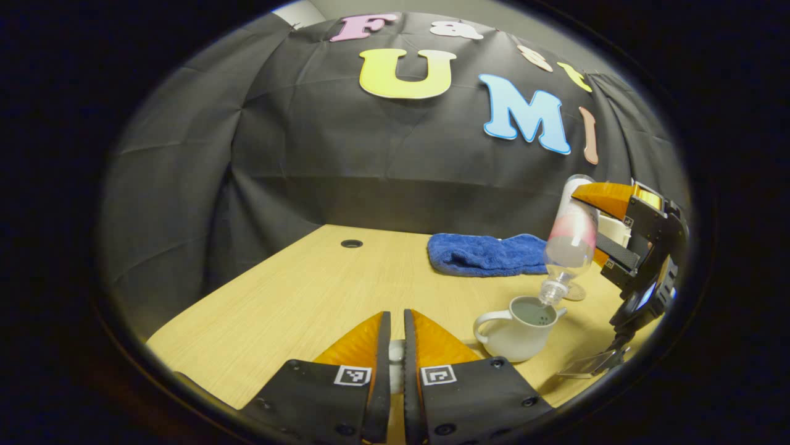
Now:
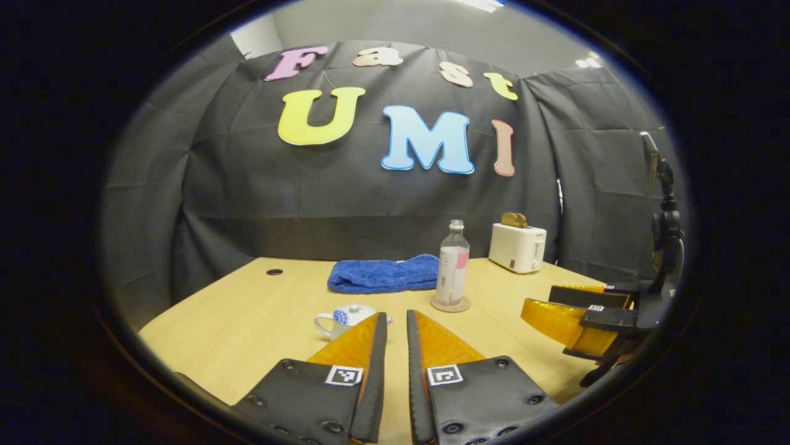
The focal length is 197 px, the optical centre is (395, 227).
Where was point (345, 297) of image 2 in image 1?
[460, 280]
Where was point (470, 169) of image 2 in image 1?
[567, 150]
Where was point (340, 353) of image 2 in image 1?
on the gripper
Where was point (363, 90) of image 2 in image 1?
[453, 55]
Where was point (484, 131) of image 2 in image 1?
[574, 115]
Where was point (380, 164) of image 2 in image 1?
[483, 129]
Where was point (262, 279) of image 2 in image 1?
[337, 252]
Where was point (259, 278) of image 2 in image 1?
[333, 251]
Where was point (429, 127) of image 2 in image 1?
[527, 101]
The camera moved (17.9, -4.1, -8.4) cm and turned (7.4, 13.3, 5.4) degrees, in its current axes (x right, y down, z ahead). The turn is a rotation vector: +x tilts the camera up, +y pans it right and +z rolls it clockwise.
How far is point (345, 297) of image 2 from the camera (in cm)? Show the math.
Same point in image 1: (460, 280)
Lens distortion: too large to triangulate
Depth: about 45.3 cm
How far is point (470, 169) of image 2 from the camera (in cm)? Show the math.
Same point in image 1: (567, 150)
Lens distortion: too large to triangulate
Depth: about 74.8 cm
